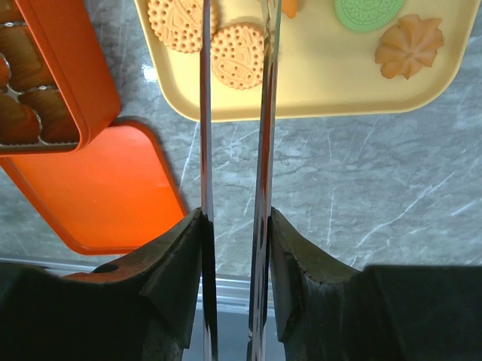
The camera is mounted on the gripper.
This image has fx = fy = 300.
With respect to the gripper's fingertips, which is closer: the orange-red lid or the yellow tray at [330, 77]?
yellow tray
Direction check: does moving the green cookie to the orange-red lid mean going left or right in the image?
left
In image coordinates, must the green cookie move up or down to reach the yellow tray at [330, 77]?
down
